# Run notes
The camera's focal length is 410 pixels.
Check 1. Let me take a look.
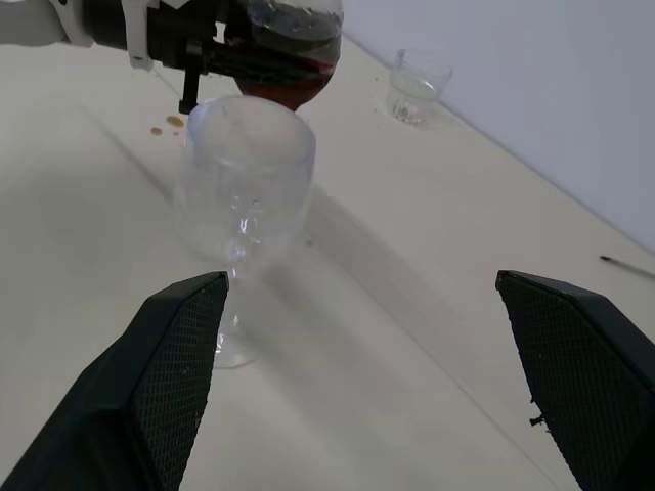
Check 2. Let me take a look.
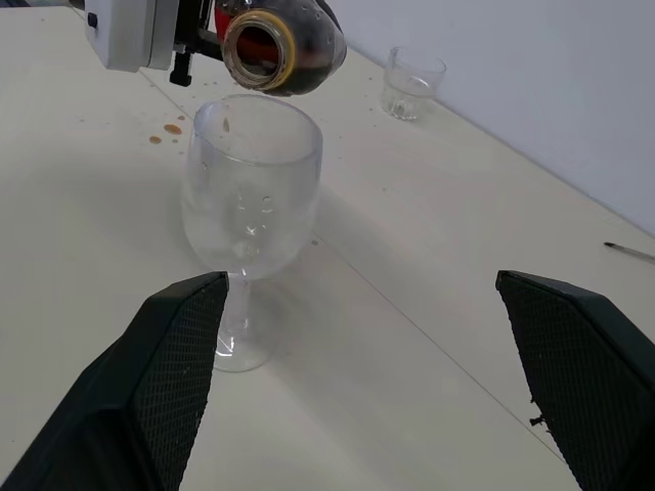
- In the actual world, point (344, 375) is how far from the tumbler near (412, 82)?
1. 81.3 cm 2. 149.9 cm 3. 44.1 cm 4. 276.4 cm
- 3
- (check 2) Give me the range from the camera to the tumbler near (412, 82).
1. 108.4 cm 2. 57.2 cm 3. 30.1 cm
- 2
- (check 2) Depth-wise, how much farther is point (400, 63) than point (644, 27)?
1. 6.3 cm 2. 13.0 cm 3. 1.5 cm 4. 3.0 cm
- 2
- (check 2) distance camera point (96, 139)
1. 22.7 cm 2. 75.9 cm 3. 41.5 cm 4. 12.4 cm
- 3
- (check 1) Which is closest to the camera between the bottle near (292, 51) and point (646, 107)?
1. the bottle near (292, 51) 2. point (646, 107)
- 1
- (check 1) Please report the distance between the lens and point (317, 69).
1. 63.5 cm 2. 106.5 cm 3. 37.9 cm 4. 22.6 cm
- 4
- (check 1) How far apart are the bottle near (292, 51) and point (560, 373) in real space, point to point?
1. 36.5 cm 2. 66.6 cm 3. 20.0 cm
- 3
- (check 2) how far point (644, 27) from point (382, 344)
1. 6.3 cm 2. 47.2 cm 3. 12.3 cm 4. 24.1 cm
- 2
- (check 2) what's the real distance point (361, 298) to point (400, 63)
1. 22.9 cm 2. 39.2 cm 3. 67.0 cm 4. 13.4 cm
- 2
